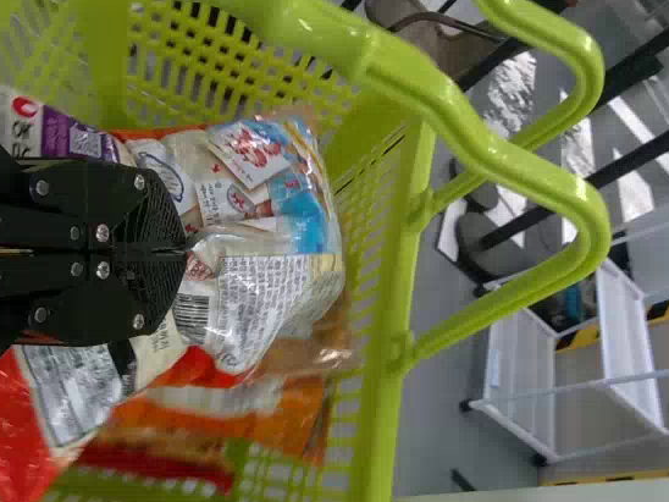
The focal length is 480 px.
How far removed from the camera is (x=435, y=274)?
185.9 cm

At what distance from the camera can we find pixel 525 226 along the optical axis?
191.3cm

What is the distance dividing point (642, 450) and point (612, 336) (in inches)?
14.59

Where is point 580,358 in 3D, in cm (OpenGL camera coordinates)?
(96.6, -42.4, -185.7)

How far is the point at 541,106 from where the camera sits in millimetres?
3206

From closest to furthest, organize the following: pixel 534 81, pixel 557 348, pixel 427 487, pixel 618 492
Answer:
1. pixel 618 492
2. pixel 427 487
3. pixel 557 348
4. pixel 534 81

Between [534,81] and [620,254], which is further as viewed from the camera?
[534,81]

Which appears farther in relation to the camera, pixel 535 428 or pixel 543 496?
pixel 535 428

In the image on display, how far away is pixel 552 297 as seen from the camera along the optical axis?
2.219m

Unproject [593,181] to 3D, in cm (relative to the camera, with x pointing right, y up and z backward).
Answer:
(93.0, 25.0, -169.1)

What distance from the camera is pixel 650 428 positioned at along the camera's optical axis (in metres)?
1.340

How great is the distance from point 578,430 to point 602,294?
509mm

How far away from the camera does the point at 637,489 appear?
152 millimetres

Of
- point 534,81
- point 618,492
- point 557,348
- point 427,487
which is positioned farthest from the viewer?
point 534,81

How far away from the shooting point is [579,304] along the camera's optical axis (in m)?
2.104

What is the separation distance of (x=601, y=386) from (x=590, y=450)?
0.410 metres

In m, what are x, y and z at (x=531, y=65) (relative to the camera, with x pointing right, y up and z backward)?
(1.452, 1.373, -3.484)

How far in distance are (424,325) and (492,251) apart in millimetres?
581

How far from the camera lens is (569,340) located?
1952 mm

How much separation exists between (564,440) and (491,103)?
1899 mm

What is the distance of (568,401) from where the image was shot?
176.4 cm

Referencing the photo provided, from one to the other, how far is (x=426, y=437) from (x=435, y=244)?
763mm

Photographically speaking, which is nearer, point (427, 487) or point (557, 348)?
point (427, 487)
